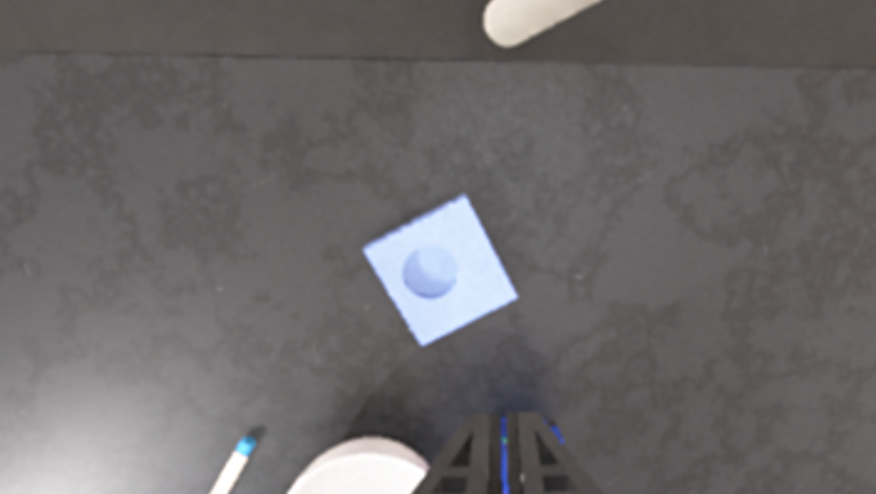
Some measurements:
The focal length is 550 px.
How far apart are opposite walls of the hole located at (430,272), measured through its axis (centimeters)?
3.8 centimetres
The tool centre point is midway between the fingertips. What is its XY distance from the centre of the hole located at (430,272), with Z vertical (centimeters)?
5.1 centimetres
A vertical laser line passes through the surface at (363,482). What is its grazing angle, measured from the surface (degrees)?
90°
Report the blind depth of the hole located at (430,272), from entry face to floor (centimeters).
0.8 centimetres
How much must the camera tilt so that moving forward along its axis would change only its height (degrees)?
15°
